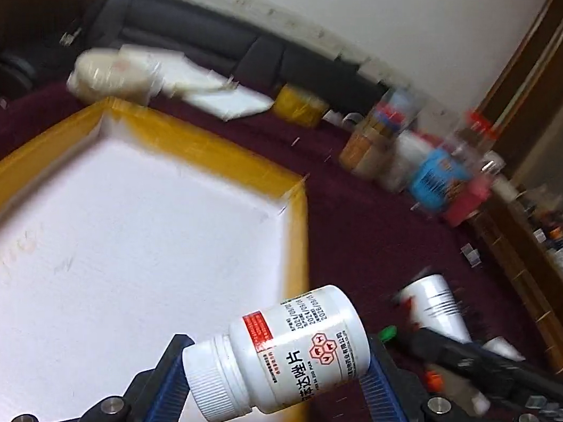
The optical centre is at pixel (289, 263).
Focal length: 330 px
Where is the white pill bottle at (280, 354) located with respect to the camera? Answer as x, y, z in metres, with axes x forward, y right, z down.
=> [0.094, 0.002, 0.029]
